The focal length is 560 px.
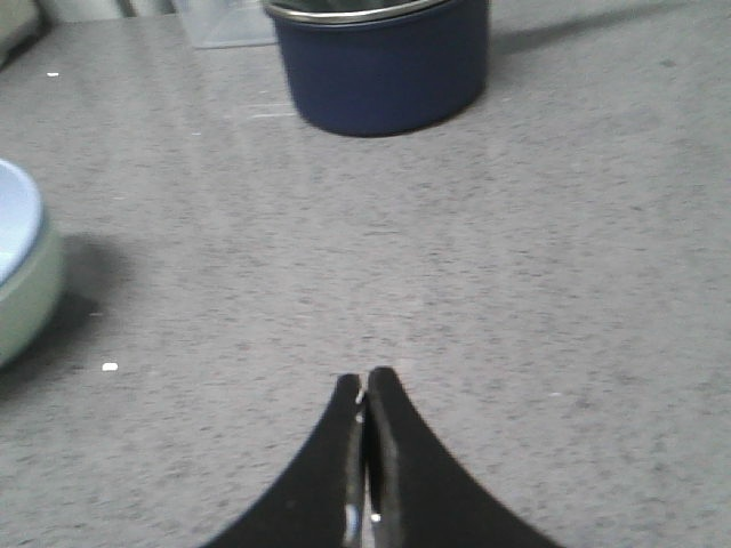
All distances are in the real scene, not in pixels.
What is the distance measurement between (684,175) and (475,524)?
33.3 centimetres

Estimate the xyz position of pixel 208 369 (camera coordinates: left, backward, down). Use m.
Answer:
(0.076, -0.281, 0.054)

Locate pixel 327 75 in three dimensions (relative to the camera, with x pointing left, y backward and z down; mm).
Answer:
(24, -383, -125)

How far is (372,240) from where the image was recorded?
0.331 metres

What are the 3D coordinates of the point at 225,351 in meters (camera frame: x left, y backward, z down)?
(0.069, -0.287, 0.046)

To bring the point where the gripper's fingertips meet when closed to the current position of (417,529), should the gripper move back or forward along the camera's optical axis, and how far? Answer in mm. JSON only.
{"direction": "back", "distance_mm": 54}

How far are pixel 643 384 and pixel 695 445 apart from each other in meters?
0.030

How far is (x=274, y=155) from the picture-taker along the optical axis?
41.2 cm

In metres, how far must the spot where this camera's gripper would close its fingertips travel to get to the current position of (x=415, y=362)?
0.152

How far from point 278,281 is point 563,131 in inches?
8.63

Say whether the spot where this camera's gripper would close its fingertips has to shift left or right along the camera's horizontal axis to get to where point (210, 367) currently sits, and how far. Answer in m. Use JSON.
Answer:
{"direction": "left", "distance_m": 0.078}

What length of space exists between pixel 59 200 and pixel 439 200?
0.272m

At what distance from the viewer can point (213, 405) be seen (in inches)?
10.43

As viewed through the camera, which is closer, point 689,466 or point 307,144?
point 689,466

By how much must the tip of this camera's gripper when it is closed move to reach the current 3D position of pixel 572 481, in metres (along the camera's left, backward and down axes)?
(-0.078, -0.101, 0.053)

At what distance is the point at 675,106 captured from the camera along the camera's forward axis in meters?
0.386

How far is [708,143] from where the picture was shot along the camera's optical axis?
13.87 inches

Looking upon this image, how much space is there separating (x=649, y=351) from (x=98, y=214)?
34.6 cm

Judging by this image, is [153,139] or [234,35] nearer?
[153,139]

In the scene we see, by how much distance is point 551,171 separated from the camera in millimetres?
354

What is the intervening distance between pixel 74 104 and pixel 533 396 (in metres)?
0.482

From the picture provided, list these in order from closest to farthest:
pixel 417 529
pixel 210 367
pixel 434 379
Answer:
pixel 417 529 < pixel 434 379 < pixel 210 367

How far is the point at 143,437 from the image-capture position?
0.258 meters

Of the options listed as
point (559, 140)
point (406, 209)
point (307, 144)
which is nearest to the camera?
point (406, 209)

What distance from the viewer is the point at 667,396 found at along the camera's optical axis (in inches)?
9.31

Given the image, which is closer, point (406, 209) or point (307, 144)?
point (406, 209)

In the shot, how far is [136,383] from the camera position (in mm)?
281
